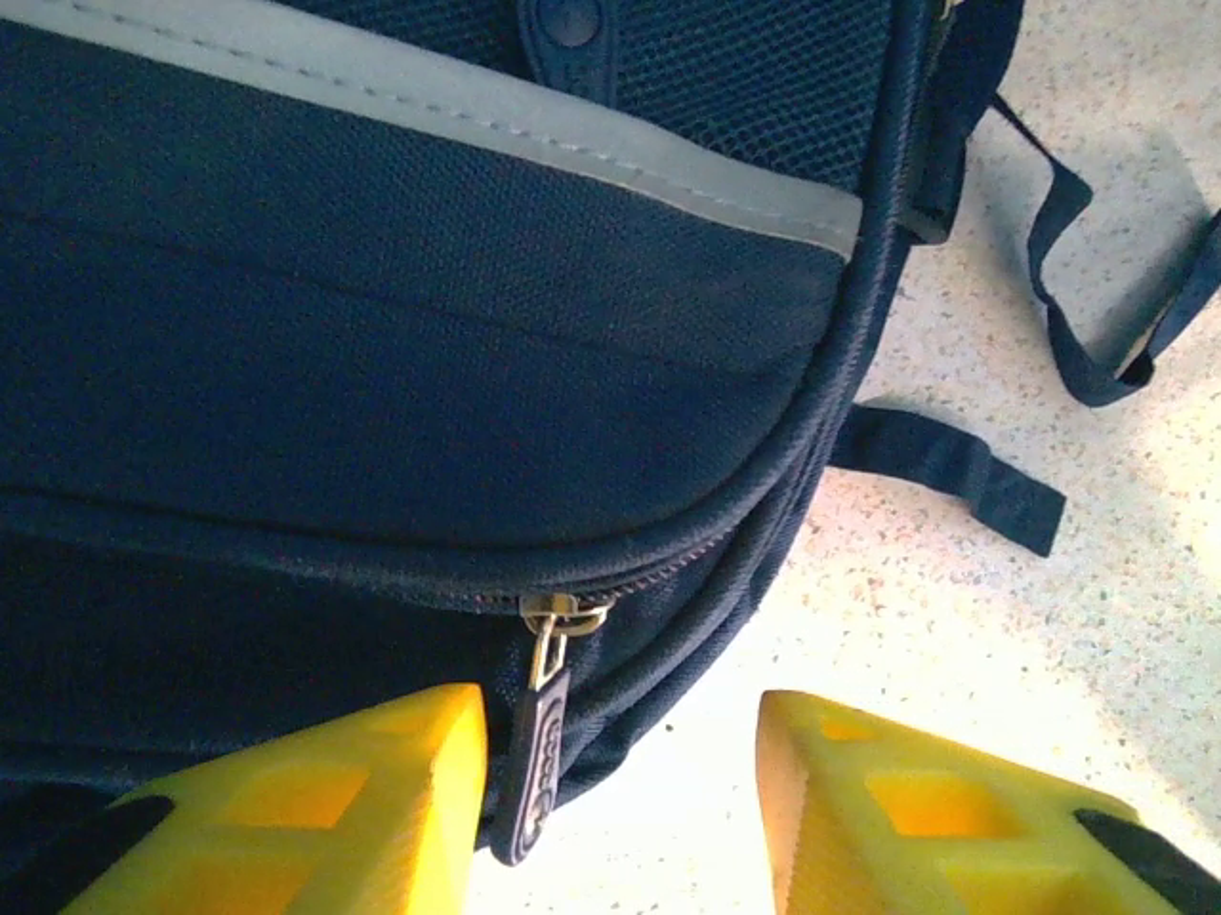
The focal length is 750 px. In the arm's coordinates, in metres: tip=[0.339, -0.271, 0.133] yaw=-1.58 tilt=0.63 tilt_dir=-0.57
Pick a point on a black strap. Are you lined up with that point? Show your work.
Black strap: at (1092, 382)
Spot straight below the gripper: (573, 689)
Error right in the picture ~ 0.228 m
Error up in the picture ~ 0.070 m
Picture right, in the arm's axes = (cos(yaw), sin(yaw)) = (cos(-1.58), sin(-1.58)) = (-0.009, -1.000)
Picture up, in the arm's axes = (-sin(yaw), cos(yaw)) = (1.000, -0.009)
Move = error right * picture right + error up * picture up = 0.228 * (-0.009, -1.000) + 0.070 * (1.000, -0.009) = (0.068, -0.229) m
New position = tip + move = (0.339, -0.271) + (0.068, -0.229) = (0.407, -0.500) m
Length of the move = sqrt(0.068**2 + (-0.229)**2) = 0.239 m
Lined up (within 0.02 m)? 0.239 >= 0.02, so no
